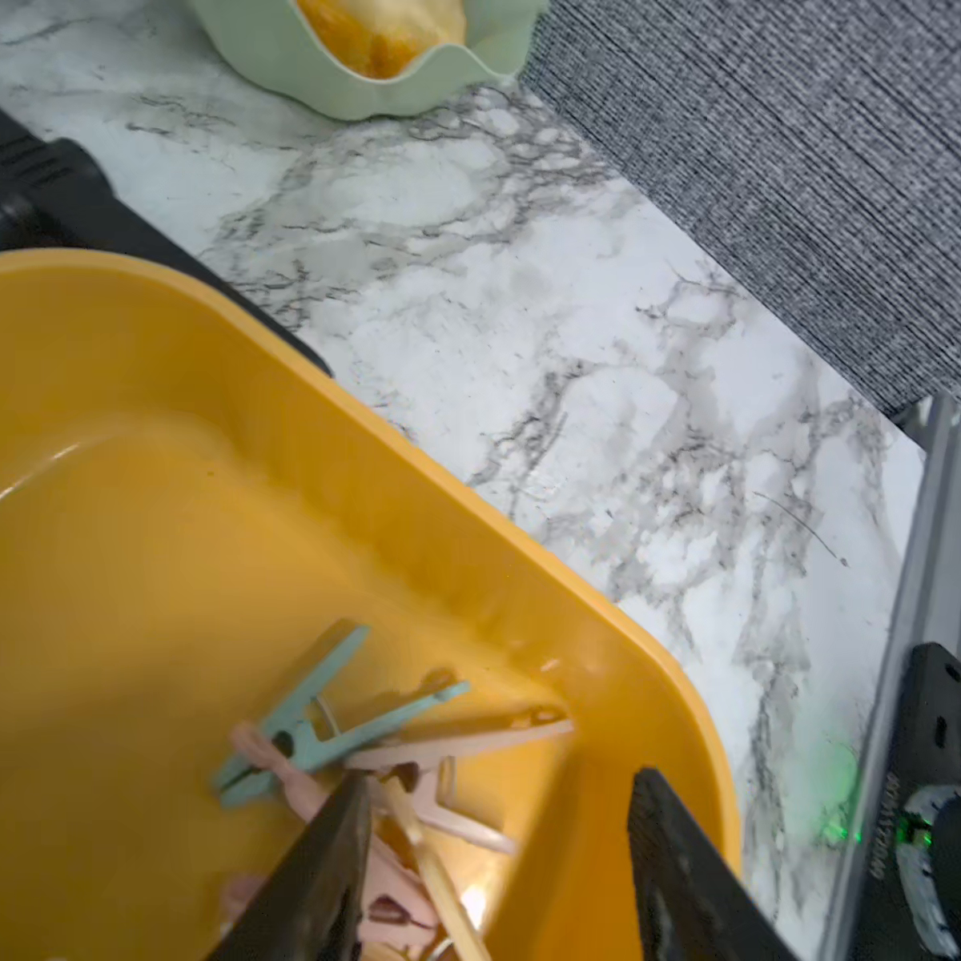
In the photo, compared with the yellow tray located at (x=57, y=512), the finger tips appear lower.
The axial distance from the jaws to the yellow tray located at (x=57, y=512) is 8cm.
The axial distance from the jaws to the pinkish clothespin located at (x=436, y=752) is 5cm.
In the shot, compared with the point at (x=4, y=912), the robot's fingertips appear higher.
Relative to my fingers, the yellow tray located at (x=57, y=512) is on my left.
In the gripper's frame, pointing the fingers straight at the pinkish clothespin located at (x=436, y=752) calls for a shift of 2cm left and 6cm down.
